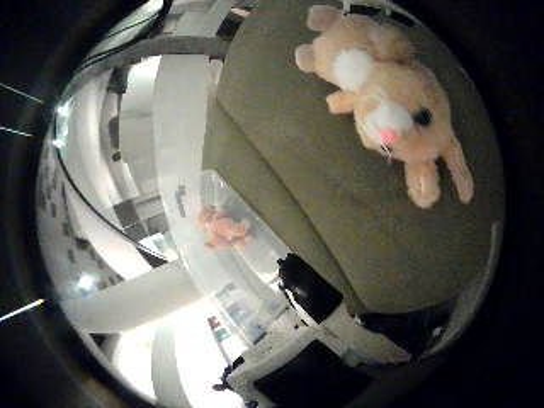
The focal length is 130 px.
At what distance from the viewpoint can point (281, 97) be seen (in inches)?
6.49

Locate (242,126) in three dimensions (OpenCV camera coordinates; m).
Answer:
(-0.063, -0.164, 0.254)

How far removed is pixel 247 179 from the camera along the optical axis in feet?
0.983

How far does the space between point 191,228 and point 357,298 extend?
1.096ft

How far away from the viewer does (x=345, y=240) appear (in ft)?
0.549

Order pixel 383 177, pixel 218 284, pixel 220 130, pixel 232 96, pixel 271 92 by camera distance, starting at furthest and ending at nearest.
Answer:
pixel 220 130
pixel 232 96
pixel 271 92
pixel 218 284
pixel 383 177

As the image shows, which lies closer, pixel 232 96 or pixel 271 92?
pixel 271 92

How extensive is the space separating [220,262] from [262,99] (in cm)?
28.4

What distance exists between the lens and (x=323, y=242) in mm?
200

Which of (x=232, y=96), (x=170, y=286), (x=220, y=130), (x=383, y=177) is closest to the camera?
(x=383, y=177)

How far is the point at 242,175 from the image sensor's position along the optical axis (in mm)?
312

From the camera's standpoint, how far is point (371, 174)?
119 mm

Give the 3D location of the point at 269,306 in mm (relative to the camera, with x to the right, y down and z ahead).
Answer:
(-2, 154, 153)

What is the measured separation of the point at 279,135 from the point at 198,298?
1534 mm

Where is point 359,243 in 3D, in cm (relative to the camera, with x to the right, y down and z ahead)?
(12.5, 6.0, 15.2)

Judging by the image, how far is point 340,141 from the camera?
13.3 cm

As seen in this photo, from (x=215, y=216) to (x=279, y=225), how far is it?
0.134 metres

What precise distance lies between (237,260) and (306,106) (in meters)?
0.252

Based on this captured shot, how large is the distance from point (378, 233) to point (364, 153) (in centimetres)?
10.0

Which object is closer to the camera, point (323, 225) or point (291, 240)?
point (323, 225)

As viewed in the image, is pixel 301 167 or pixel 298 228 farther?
pixel 298 228

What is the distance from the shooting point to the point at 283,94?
0.527ft

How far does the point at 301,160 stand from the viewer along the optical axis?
7.17 inches
